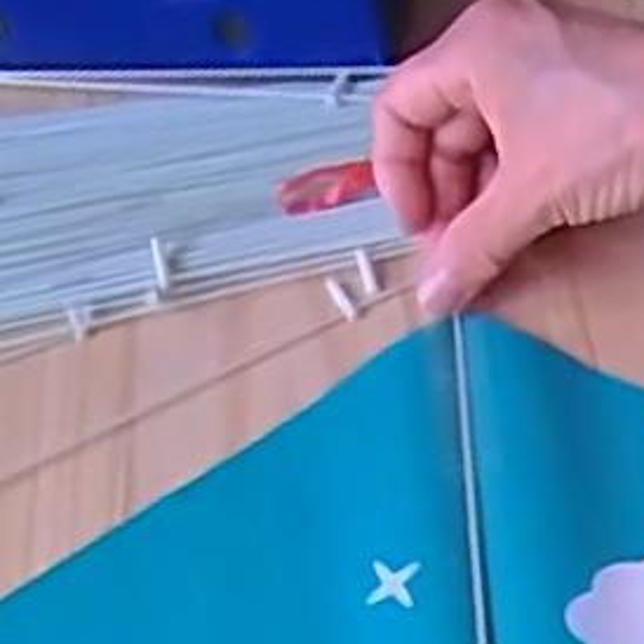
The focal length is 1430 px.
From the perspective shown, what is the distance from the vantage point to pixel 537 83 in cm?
40.2

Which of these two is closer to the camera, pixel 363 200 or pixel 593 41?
pixel 593 41

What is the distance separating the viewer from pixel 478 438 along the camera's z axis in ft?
1.378

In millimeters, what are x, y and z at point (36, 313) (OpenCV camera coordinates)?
(-94, -3, 474)

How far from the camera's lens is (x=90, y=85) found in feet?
1.786

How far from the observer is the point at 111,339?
46.5 centimetres

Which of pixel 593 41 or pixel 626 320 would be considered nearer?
pixel 593 41

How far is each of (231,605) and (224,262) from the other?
0.407 ft

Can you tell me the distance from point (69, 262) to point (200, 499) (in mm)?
105

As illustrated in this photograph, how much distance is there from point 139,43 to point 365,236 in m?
0.122

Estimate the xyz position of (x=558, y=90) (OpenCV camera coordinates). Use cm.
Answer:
(6.6, -6.5, 39.7)

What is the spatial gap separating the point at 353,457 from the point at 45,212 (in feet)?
0.490

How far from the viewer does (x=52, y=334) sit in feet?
1.545

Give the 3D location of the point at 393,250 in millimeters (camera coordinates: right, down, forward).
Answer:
(24, -24, 473)

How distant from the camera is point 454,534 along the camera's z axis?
1.320 ft

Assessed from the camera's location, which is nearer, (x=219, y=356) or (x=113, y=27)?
(x=219, y=356)

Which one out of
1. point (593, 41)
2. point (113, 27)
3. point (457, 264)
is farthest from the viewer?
point (113, 27)

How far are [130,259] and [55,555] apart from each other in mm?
108

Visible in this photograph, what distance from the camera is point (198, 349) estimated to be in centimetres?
45.9

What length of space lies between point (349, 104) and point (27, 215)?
0.119 meters

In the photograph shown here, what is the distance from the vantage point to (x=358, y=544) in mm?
406

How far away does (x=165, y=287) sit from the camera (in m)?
0.472

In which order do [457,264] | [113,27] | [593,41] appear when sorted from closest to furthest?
[593,41], [457,264], [113,27]
